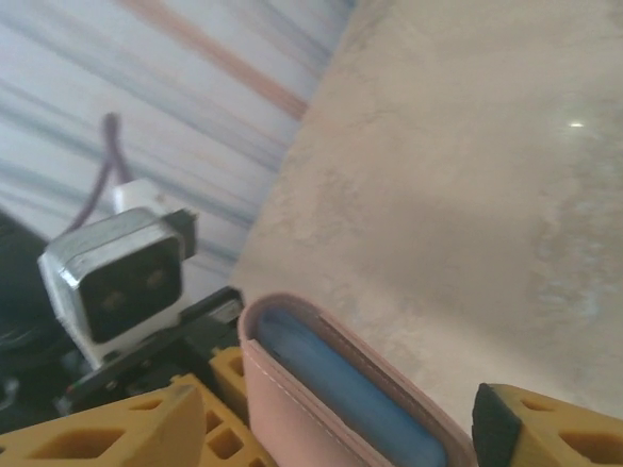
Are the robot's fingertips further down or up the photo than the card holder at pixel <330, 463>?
up
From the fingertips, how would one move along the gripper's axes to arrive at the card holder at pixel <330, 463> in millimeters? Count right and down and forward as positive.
(-3, 28, 5)
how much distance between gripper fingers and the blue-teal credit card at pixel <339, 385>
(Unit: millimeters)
17
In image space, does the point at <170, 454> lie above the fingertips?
no
